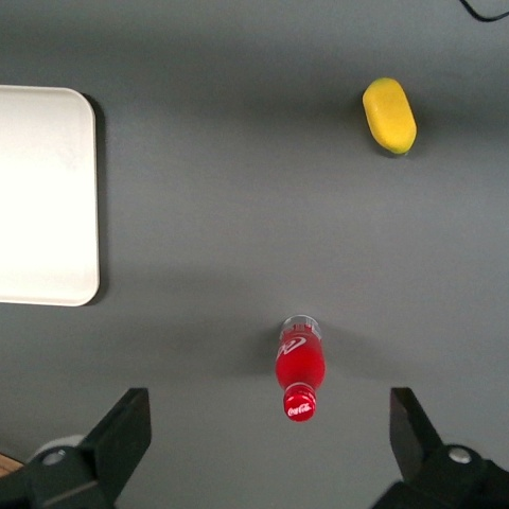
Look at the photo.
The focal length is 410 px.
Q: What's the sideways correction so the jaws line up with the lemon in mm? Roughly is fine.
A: Estimate: 115 millimeters right.
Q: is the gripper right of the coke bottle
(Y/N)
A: N
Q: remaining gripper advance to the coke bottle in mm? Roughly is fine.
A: Estimated 229 millimeters.
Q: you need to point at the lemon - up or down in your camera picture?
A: Looks like up.
